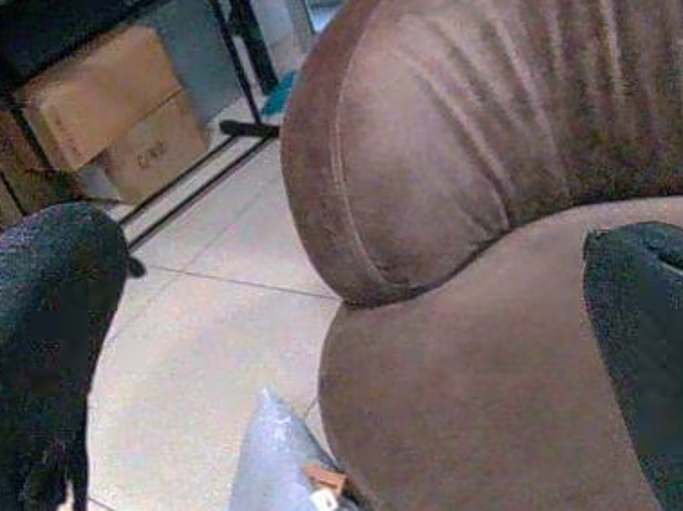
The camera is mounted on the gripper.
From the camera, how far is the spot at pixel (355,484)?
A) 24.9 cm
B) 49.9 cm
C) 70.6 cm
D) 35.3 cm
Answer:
C
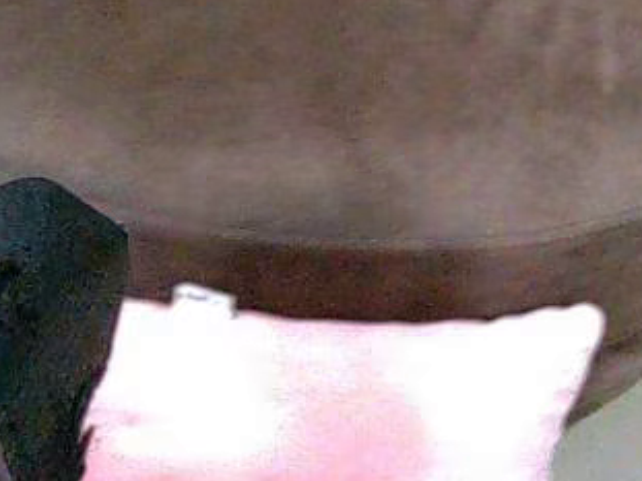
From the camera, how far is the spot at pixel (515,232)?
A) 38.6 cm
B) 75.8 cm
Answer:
A
